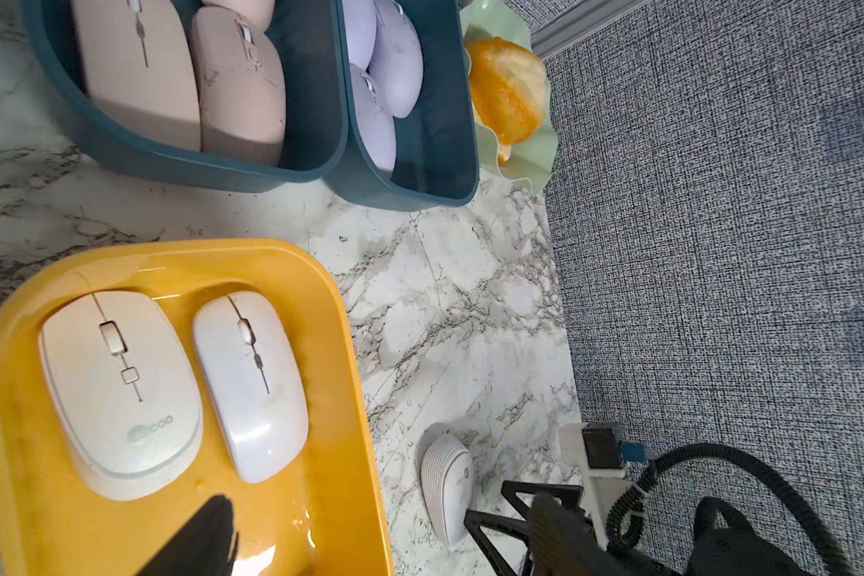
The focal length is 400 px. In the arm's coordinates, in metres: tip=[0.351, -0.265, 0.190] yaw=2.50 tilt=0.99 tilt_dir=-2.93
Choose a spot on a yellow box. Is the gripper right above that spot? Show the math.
Yellow box: pixel (312, 575)
Going straight down, the gripper lands at: (169, 446)
Error right in the image ~ 0.106 m
Error up in the image ~ -0.089 m
Image right, in the arm's axes = (cos(yaw), sin(yaw)) = (cos(2.50), sin(2.50)) = (-0.801, 0.598)
Image up, in the arm's axes = (-sin(yaw), cos(yaw)) = (-0.598, -0.801)
Move = error right * image right + error up * image up = 0.106 * (-0.801, 0.598) + (-0.089) * (-0.598, -0.801) = (-0.032, 0.135) m
New position = tip + move = (0.351, -0.265) + (-0.032, 0.135) = (0.319, -0.130) m
Distance to move = sqrt((-0.032)**2 + 0.135**2) = 0.139 m
Lined up (within 0.02 m)? 0.139 >= 0.02, so no
